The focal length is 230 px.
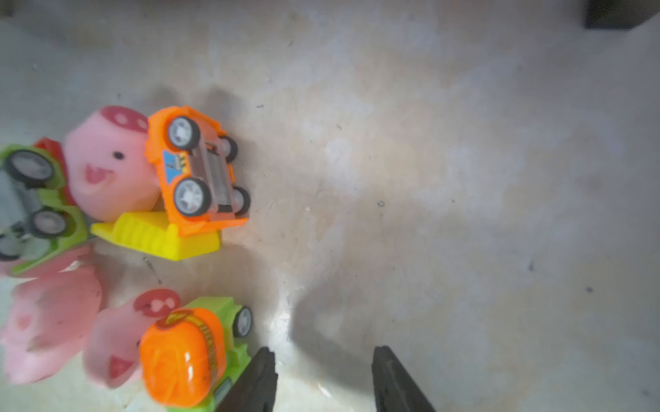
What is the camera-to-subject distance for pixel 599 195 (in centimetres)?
8.1

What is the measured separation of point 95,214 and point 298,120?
89 millimetres

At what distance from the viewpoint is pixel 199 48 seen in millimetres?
107

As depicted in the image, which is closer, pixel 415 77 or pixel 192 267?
pixel 415 77

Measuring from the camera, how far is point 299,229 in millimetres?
103

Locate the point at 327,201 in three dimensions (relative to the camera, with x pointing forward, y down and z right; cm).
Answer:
(10.0, -0.5, 0.1)

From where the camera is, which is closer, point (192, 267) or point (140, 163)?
point (140, 163)

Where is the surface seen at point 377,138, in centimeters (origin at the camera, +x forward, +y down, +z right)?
(9.4, -2.9, 2.1)

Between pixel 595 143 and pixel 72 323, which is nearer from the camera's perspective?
pixel 595 143

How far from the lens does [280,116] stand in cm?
10.2

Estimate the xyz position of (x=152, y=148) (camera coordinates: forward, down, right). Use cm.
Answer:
(8.4, -2.2, -6.3)

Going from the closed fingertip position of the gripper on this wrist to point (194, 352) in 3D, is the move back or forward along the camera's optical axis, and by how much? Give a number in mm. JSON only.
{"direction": "back", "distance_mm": 19}

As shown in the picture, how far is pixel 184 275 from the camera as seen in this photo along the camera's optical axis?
0.116m

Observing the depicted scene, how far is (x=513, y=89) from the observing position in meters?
0.084

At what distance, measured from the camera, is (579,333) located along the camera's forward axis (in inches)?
3.33

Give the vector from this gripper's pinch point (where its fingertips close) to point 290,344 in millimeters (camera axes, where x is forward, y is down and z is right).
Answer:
(12, 5, -21)

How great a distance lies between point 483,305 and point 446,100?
0.249ft

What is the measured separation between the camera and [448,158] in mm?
90

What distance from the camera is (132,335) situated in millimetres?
92

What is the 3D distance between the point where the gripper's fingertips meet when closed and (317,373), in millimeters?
21

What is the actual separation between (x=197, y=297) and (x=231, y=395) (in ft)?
0.202

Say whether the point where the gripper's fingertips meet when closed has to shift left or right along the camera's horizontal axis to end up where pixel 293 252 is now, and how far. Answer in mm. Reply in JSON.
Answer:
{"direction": "left", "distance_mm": 20}

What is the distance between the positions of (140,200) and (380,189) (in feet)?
0.321

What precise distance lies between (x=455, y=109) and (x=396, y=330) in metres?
0.086
